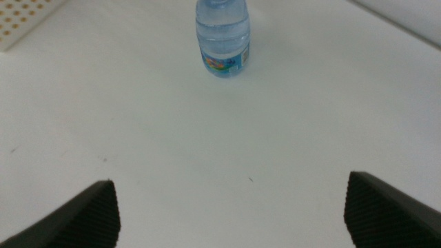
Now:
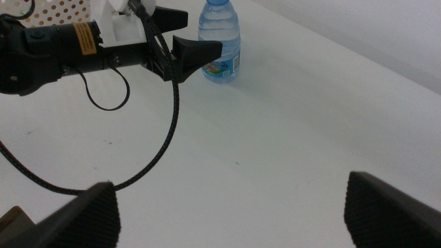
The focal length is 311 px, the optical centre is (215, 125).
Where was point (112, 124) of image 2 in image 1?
[105, 136]
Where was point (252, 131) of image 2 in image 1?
[267, 138]
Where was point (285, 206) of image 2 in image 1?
[307, 229]
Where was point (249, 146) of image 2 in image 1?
[263, 157]
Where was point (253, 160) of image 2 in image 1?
[269, 174]
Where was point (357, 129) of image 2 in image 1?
[389, 129]
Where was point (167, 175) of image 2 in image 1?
[173, 197]
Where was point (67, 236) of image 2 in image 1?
on the gripper
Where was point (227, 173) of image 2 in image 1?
[239, 191]
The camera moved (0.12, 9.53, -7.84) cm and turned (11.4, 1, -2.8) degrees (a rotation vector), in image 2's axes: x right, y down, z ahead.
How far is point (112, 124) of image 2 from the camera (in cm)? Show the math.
Match in image 1: (105, 136)
Lens distortion: small
Corrected for the turn = (105, 136) rotated by (-11.4, -1, 2.8) degrees = (94, 194)
Disparity in y = 194 - 124 = 70 px
Pixels from centre = 194 - 125 = 69 px
Depth = (focal length × move down - pixels from centre × move ahead) / disparity = (311 × 9.53 - 69 × (-7.84)) / 70 = (2963.83 - (-540.96)) / 70 = 3504.79 / 70 = 50.1 cm
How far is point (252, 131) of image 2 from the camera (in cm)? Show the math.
Match in image 1: (267, 138)
Lens distortion: small
Corrected for the turn = (267, 138) rotated by (-11.4, -1, 2.8) degrees = (261, 204)
Disparity in y = 204 - 131 = 73 px
Pixels from centre = 204 - 125 = 79 px
Depth = (focal length × move down - pixels from centre × move ahead) / disparity = (311 × 9.53 - 79 × (-7.84)) / 73 = (2963.83 - (-619.36)) / 73 = 3583.19 / 73 = 49.1 cm
